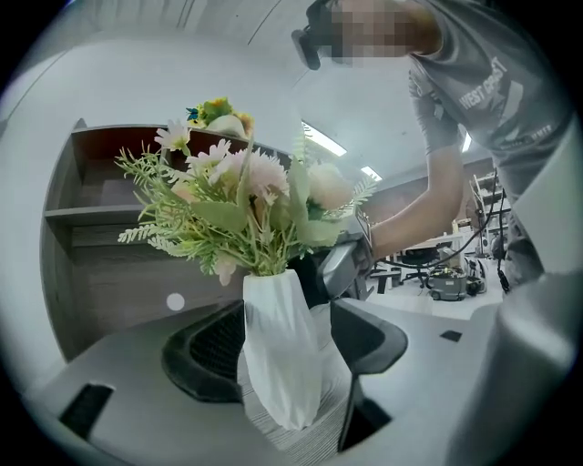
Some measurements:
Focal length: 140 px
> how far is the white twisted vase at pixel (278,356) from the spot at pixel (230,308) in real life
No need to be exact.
Estimated: 6 centimeters.
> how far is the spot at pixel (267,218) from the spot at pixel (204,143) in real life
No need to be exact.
Estimated: 40 centimeters.
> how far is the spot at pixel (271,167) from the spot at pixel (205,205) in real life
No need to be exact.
Estimated: 6 centimeters.
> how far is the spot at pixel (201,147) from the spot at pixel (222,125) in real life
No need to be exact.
Estimated: 9 centimeters.
